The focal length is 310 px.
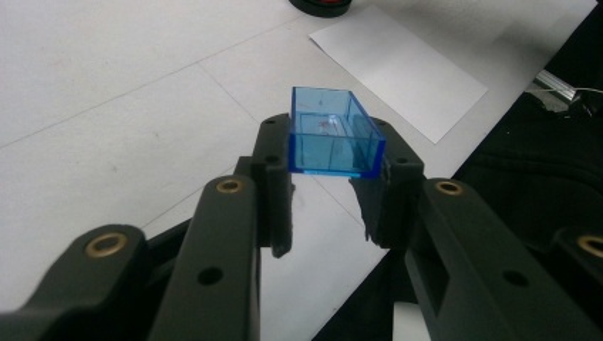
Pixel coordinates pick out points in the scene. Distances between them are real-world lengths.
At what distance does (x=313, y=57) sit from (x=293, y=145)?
0.202 m

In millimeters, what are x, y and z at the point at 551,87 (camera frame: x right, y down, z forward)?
(1098, -368, 1348)

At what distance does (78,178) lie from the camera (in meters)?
0.180

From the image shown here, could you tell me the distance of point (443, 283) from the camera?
0.076 m

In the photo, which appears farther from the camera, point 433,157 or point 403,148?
point 433,157

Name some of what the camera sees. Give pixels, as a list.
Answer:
- clear blue plastic cap (333, 134)

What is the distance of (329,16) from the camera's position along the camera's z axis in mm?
304

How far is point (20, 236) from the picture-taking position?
0.160 m

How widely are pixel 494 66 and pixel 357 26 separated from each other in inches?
5.91

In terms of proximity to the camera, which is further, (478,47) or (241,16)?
(478,47)

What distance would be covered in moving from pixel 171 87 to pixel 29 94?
0.287 feet

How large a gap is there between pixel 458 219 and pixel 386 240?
29mm

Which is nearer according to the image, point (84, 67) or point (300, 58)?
point (84, 67)

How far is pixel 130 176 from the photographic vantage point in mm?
187

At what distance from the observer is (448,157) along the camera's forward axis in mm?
246

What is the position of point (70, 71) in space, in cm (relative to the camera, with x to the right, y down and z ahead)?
(-16.3, -7.0, 21.6)

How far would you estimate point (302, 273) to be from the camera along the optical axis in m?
0.179

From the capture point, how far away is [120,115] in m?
0.206
